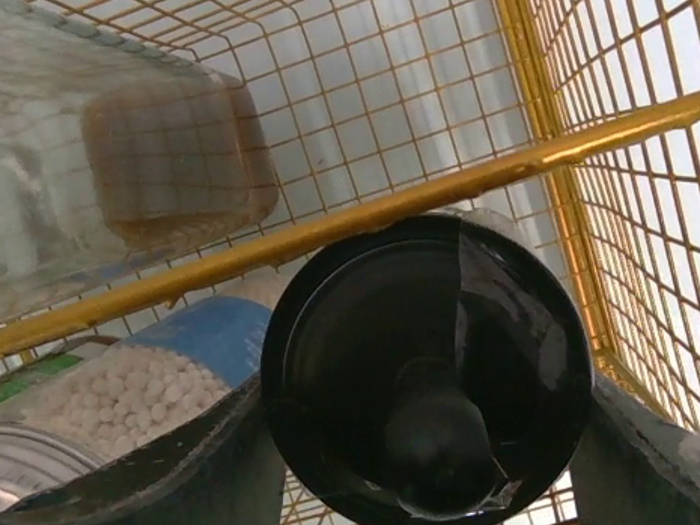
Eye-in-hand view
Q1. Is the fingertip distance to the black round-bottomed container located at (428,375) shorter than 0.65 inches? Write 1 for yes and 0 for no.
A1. 0

